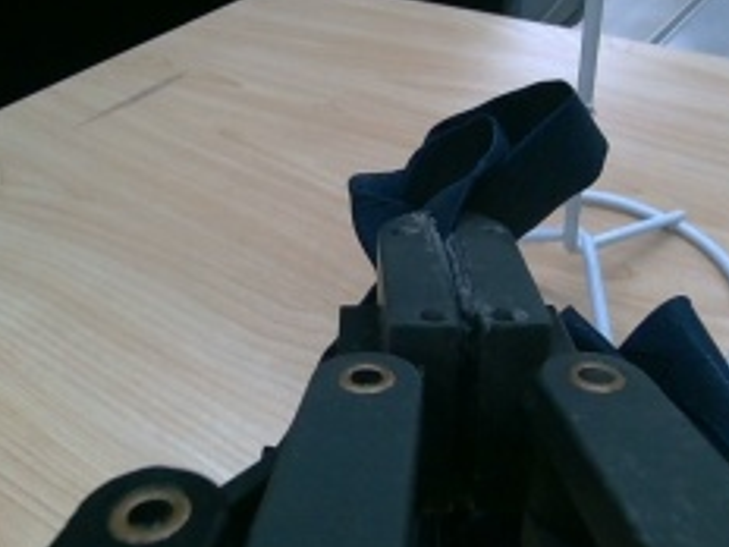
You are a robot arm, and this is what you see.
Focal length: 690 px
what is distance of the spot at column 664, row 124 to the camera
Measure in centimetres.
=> 38.8
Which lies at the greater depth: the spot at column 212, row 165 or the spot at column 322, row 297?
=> spot at column 212, row 165
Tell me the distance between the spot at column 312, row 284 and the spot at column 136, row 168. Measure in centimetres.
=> 15.4
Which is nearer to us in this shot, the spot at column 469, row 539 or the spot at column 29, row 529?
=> spot at column 469, row 539
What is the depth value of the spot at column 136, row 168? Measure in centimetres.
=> 39.7
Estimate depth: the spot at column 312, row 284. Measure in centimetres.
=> 30.9
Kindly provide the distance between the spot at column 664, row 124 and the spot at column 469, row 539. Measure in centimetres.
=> 36.2
